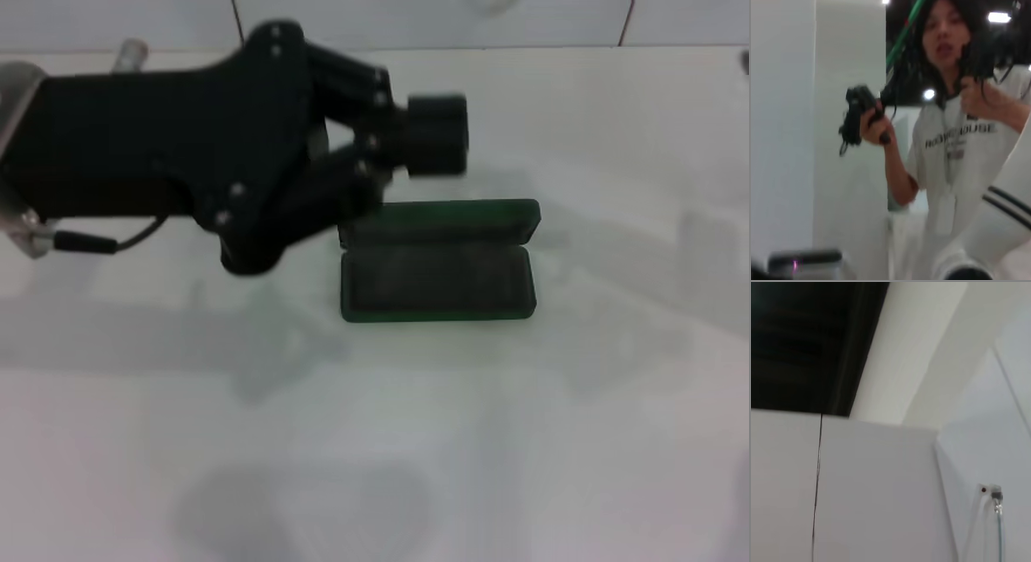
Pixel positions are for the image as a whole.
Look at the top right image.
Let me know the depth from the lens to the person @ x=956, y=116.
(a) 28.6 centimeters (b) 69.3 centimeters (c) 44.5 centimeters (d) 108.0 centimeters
d
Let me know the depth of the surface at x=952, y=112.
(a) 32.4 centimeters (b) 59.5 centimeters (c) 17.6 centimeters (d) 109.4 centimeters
d
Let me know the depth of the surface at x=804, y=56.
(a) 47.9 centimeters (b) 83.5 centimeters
b
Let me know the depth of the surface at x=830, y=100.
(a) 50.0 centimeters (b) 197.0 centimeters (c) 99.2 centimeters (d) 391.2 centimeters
b
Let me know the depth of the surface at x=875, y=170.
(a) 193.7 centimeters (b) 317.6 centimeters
a
